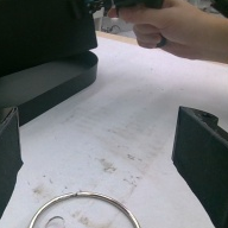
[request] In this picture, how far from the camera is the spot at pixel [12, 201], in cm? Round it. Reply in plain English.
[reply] The spot at pixel [12, 201] is at a depth of 21 centimetres.
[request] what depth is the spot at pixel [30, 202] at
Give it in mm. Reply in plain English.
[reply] Relative to the camera, the spot at pixel [30, 202] sits at a depth of 213 millimetres.
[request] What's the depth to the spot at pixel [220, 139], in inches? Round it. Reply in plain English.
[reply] The estimated depth of the spot at pixel [220, 139] from the camera is 3 inches.
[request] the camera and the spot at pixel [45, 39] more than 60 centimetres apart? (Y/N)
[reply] N
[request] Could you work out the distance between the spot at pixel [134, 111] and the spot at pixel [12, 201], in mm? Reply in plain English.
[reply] Measured in 3D, the distance from the spot at pixel [134, 111] to the spot at pixel [12, 201] is 213 millimetres.
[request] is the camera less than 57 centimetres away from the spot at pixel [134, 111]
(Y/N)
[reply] Y
